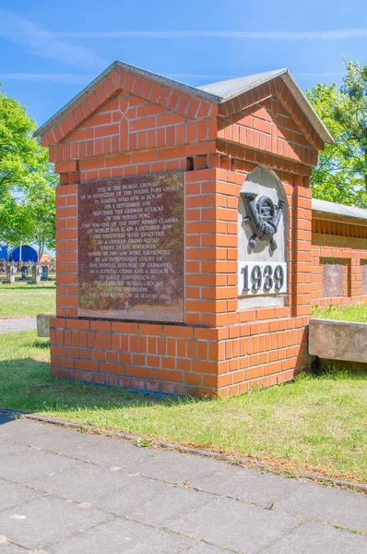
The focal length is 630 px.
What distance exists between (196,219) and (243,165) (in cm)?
88

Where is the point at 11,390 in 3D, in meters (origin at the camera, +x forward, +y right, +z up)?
(6.99, -1.92, -1.26)

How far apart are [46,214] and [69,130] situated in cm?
4115

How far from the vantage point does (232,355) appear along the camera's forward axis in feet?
21.2

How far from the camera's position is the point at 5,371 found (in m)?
8.17

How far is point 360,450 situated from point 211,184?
2.95 meters

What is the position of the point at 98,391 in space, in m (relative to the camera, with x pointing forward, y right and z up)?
(6.82, -0.93, -1.25)

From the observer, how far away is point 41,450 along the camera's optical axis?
4.76 meters

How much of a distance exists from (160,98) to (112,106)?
779 mm

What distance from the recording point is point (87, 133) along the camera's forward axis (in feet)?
23.9

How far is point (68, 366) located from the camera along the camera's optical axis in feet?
24.6

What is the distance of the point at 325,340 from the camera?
7.63 m

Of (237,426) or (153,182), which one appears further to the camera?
(153,182)

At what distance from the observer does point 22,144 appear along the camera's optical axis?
1438 inches

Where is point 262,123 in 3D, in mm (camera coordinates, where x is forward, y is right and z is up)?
(6934, 871, 1697)

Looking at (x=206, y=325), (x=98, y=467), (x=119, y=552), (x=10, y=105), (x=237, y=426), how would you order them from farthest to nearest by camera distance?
(x=10, y=105) → (x=206, y=325) → (x=237, y=426) → (x=98, y=467) → (x=119, y=552)

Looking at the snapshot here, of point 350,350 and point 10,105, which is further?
point 10,105

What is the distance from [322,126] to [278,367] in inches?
116

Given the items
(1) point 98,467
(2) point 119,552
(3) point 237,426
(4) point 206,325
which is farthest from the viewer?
(4) point 206,325

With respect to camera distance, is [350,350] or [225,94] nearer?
[225,94]

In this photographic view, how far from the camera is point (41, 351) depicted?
10.2 meters

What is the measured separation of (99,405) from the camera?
6125 mm

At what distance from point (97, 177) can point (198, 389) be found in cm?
271
